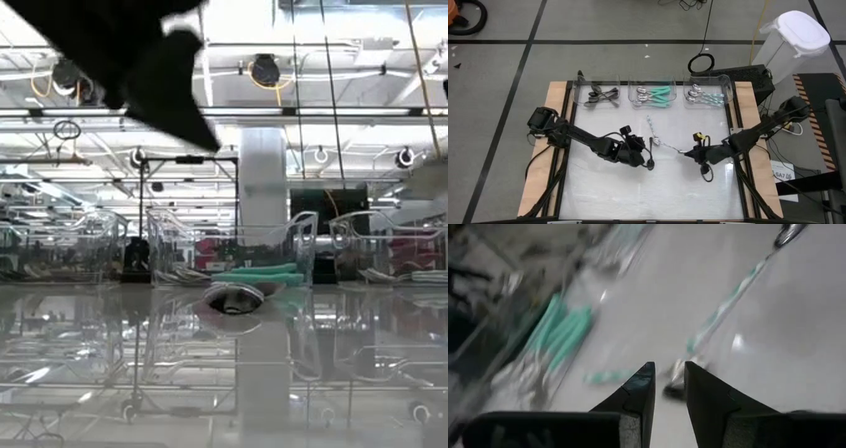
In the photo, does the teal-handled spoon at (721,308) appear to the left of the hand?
no
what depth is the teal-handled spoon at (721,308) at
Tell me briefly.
Estimated at 27.9 cm.
